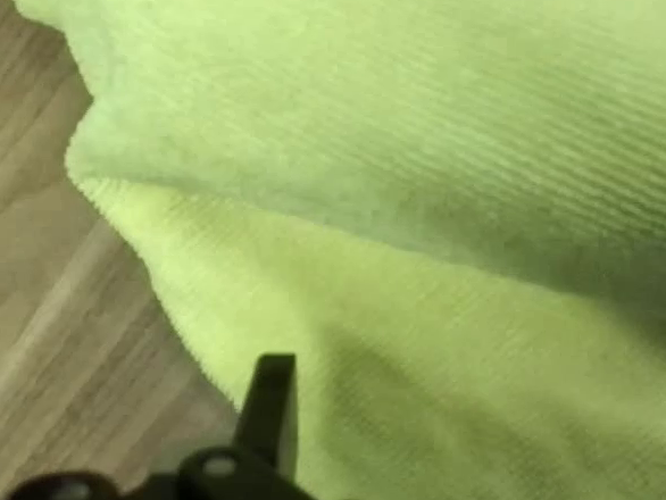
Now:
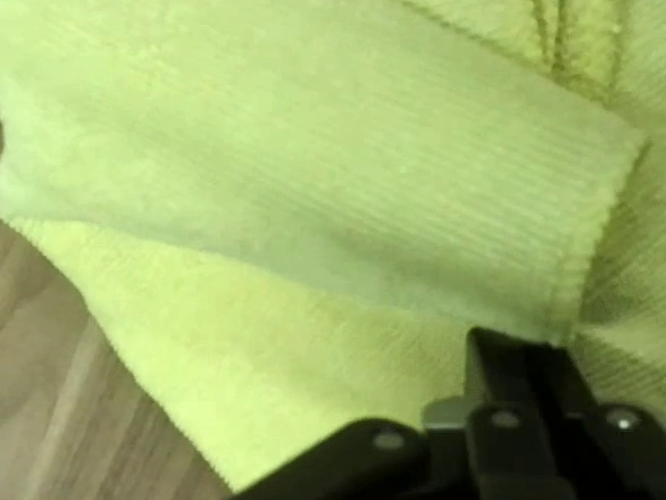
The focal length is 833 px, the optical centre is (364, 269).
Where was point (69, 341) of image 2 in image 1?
[68, 246]
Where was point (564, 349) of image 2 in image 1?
moved
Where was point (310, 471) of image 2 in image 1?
on the gripper
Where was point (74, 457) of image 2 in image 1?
[44, 370]
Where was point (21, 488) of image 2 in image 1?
out of view
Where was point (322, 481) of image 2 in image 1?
on the gripper
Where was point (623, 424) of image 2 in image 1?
on the gripper
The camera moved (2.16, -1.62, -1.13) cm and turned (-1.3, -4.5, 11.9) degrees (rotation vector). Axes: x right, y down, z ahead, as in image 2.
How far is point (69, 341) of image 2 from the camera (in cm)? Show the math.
Same point in image 1: (68, 246)
Lens distortion: small
With the camera's turn undone = (68, 246) rotated by (1.3, 4.5, -11.9) degrees = (139, 281)
Disparity in x = 139 - 69 = 70 px
Pixels from centre = 139 - 364 = -225 px
Depth = (focal length * move right - pixels from centre * move ahead) / disparity = (833 * 2.16 - (-225) * (-1.13)) / 70 = (1799.28 - 254.25) / 70 = 1545.03 / 70 = 22.1 cm
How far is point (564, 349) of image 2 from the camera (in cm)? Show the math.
Same point in image 1: it moved, so can't triangulate
Estimated depth: about 15.4 cm
